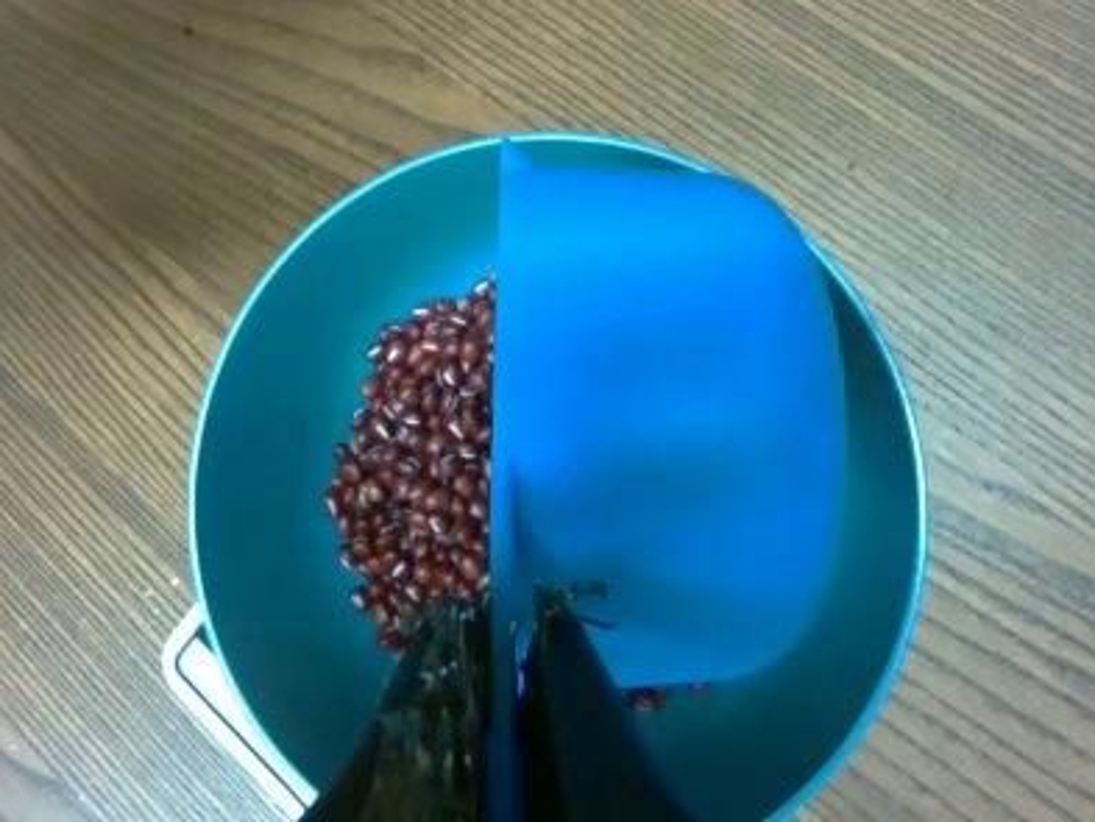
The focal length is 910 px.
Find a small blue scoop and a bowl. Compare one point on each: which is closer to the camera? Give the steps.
Small blue scoop: at (672, 430), depth ≈ 11.3 cm
Bowl: at (750, 742), depth ≈ 21.0 cm
Comparison: 11.3 < 21.0
Closer to the camera: small blue scoop
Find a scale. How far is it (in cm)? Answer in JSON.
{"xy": [193, 678], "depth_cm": 29.8}
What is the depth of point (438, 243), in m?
0.242
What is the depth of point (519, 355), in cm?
11.2
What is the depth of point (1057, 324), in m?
0.285
